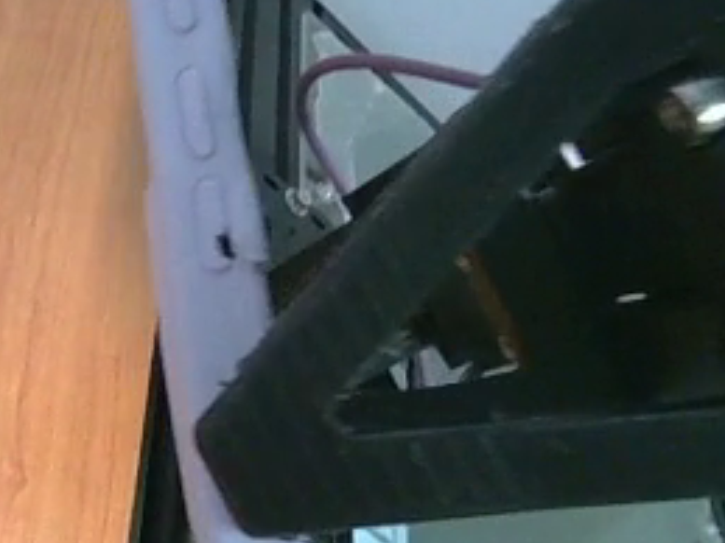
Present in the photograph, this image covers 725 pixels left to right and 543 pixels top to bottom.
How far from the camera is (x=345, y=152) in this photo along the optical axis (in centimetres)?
64.4

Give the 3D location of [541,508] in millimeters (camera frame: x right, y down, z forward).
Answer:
(19, 25, 119)

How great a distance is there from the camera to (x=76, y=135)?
17.84 inches

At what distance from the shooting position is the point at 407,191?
0.12m

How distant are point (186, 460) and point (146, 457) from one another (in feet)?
0.92

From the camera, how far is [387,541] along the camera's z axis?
48.9 centimetres

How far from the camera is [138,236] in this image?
45.4 centimetres

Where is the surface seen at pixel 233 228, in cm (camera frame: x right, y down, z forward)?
(-1.6, -0.5, 13.1)

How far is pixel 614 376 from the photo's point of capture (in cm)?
20.7

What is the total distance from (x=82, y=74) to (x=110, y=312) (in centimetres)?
12.3

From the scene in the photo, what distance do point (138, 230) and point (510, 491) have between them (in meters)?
0.36

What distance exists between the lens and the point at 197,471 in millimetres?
125

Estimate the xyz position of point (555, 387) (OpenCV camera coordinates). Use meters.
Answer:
(0.035, 0.022, 0.208)

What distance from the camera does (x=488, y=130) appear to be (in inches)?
4.59

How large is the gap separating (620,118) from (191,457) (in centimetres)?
6.0

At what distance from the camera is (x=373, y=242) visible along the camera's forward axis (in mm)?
119
